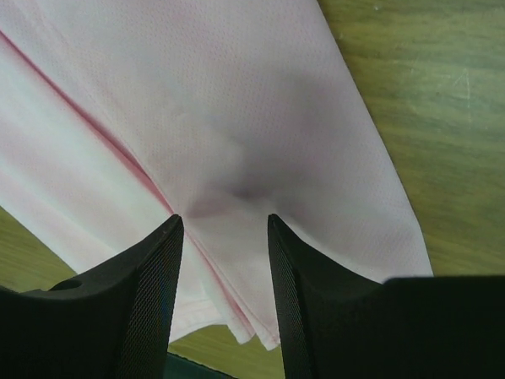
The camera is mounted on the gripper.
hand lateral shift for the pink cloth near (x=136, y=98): 3.6 centimeters left
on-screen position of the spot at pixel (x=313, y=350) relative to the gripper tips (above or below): below
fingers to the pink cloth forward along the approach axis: 3.4 centimeters
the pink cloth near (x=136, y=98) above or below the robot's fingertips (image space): above
